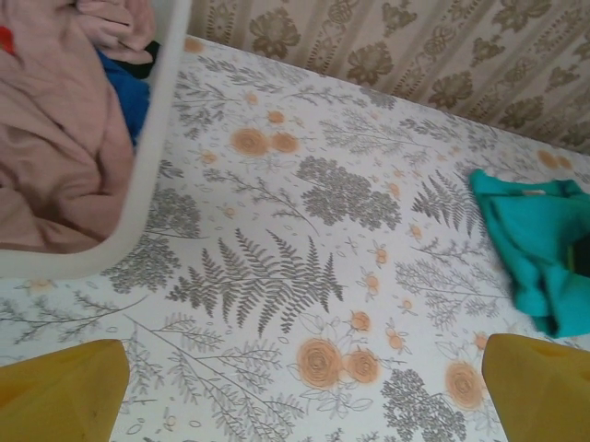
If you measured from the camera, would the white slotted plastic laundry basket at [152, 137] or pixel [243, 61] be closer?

The white slotted plastic laundry basket at [152, 137].

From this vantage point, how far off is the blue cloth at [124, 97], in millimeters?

Roughly 269 millimeters.

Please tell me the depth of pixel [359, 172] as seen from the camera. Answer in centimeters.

Roughly 43.0 centimeters.

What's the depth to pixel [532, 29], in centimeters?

Roughly 46.7 centimeters.

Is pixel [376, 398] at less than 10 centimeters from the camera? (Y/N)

N.

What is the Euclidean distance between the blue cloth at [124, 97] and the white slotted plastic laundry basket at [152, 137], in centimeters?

Roughly 6.6 centimeters.

